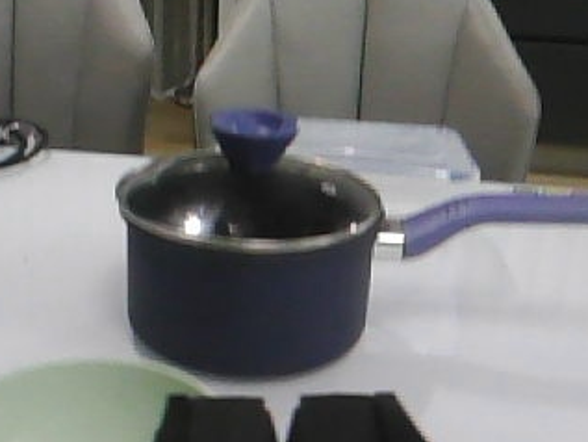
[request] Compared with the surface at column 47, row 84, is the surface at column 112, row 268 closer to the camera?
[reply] yes
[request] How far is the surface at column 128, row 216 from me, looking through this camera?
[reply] 547 millimeters
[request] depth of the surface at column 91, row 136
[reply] 1295 millimeters
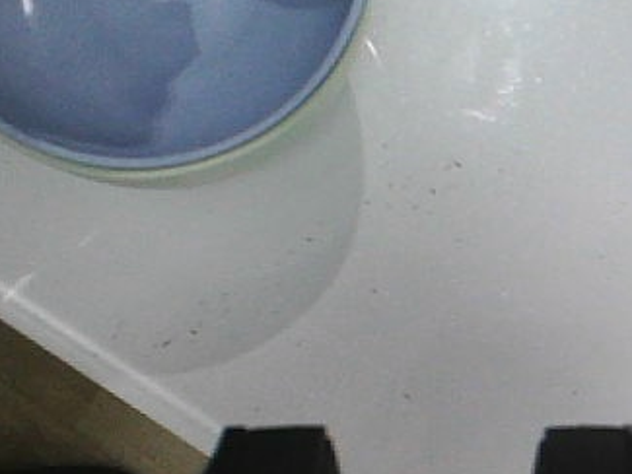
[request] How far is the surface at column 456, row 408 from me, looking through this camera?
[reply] 307 millimeters
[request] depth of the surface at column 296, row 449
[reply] 102 millimeters
